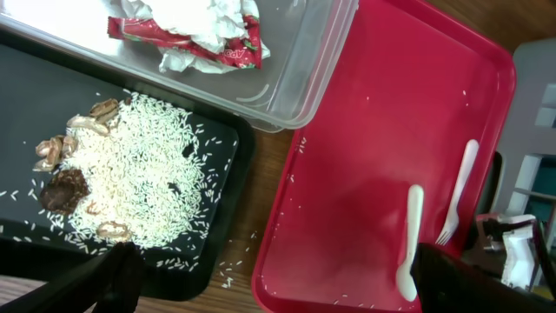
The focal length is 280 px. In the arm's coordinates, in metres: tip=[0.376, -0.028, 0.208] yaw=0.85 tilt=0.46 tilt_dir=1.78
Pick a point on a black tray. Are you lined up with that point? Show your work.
Black tray: pixel (225, 156)
Going straight down, the gripper lands at: (220, 170)
Offset right in the picture ≈ 0.005 m
Offset up in the picture ≈ 0.014 m
Picture right, in the arm's axes = (cos(yaw), sin(yaw)) = (cos(0.85), sin(0.85)) = (0.660, 0.751)
Picture up, in the arm's axes = (-sin(yaw), cos(yaw)) = (-0.751, 0.660)
Move = offset right × picture right + offset up × picture up = 0.005 × (0.660, 0.751) + 0.014 × (-0.751, 0.660) = (-0.007, 0.013) m
New position = tip + move = (0.376, -0.028) + (-0.007, 0.013) = (0.369, -0.015) m
Length of the move = √((-0.007)² + 0.013²) = 0.015 m
Lined up (within 0.02 m)? 0.015 < 0.02, so yes
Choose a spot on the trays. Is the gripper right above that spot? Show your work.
Trays: pixel (300, 252)
Going straight down, the gripper lands at: (220, 170)
Offset right in the picture ≈ 0.095 m
Offset up in the picture ≈ -0.105 m
Picture right, in the arm's axes = (cos(yaw), sin(yaw)) = (cos(0.85), sin(0.85)) = (0.660, 0.751)
Picture up, in the arm's axes = (-sin(yaw), cos(yaw)) = (-0.751, 0.660)
Move = offset right × picture right + offset up × picture up = 0.095 × (0.660, 0.751) + (-0.105) × (-0.751, 0.660) = (0.142, 0.002) m
New position = tip + move = (0.376, -0.028) + (0.142, 0.002) = (0.518, -0.026) m
Length of the move = √(0.142² + 0.002²) = 0.142 m
Lined up (within 0.02 m)? 0.142 ≥ 0.02, so no
